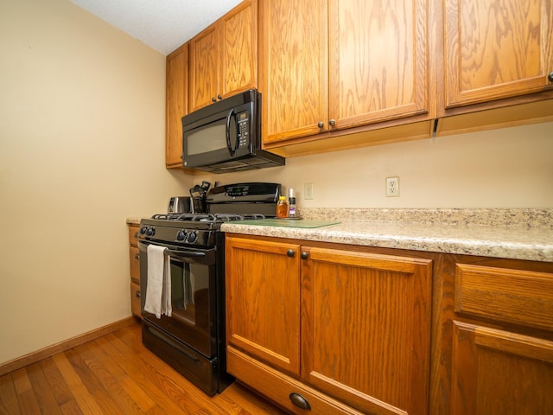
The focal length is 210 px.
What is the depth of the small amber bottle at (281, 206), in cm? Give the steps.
Endpoints: (282, 195), (282, 218)
True size ≈ 16.2 cm
Size in the image = 218 - 195 = 23 px
Depth = focal length * true size / size in the image = 210 * 16.2 / 23 = 147.9 cm
